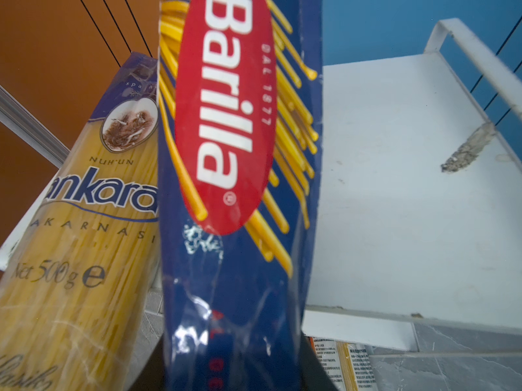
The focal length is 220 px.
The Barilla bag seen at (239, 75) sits 88 mm from the gripper's fingertips.
